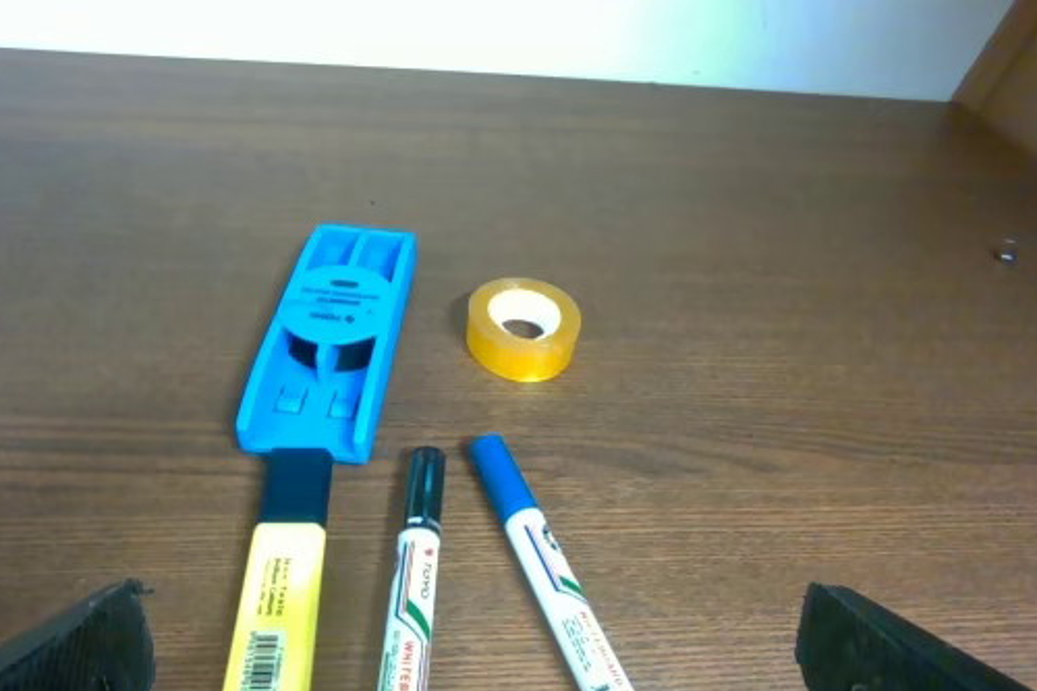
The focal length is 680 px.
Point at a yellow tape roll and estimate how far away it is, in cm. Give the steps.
Position in the image: (521, 303)
Endpoints: (467, 329), (579, 329)
Size in pixels = 579 - 467 = 112 px
Real size: about 5.3 cm
Depth = focal length * real size / size in pixels = 680 * 5.3 / 112 = 32.2 cm
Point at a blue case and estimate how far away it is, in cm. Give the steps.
Position in the image: (314, 393)
Endpoints: (269, 327), (392, 357)
Size in pixels = sqrt((392 - 269)^2 + (357 - 327)^2) = 127 px
Real size: about 5.6 cm
Depth = focal length * real size / size in pixels = 680 * 5.6 / 127 = 30.0 cm
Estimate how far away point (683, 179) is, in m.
0.476
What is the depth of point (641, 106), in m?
0.561
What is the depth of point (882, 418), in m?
0.325
